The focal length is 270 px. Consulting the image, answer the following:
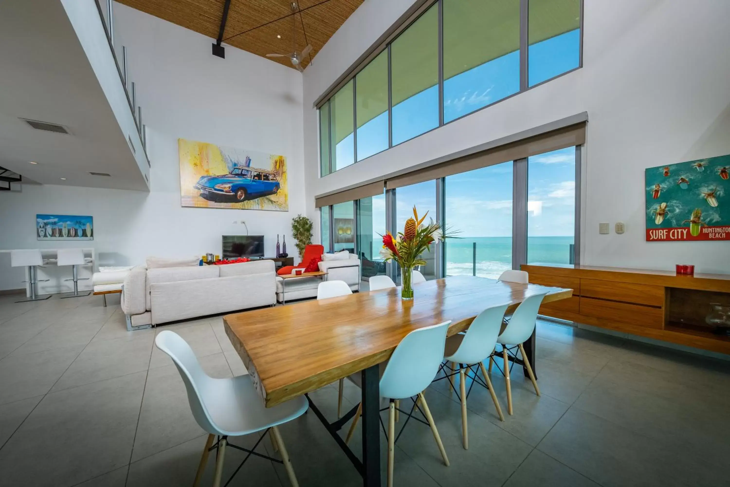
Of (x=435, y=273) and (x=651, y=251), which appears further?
(x=435, y=273)

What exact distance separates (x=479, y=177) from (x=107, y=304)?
6.69m

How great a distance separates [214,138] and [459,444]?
832cm

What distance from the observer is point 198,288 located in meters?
3.56

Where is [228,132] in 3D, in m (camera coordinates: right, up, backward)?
(-3.76, 3.06, -7.38)

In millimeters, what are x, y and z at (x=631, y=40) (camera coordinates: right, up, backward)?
(2704, 2062, -2723)

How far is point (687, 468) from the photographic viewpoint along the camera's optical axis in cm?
127

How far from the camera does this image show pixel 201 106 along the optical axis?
23.1ft

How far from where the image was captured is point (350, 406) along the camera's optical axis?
1839 millimetres

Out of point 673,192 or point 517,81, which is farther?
point 517,81

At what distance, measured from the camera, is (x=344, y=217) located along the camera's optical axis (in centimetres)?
721

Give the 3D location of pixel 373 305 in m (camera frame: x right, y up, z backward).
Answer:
(0.05, -0.40, -1.74)

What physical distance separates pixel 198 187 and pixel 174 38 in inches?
144

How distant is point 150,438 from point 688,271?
4158 millimetres

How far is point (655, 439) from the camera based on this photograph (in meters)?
1.45

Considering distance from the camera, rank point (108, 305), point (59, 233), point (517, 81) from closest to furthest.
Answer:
point (517, 81)
point (108, 305)
point (59, 233)

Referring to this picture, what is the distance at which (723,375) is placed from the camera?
2059 mm

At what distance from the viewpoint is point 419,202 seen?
16.9 ft

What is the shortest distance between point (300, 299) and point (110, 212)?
5.18 metres

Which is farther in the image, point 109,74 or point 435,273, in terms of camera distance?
point 435,273

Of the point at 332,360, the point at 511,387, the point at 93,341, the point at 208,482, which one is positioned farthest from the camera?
the point at 93,341

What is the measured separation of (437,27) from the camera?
4.54m

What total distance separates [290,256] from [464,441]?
701cm
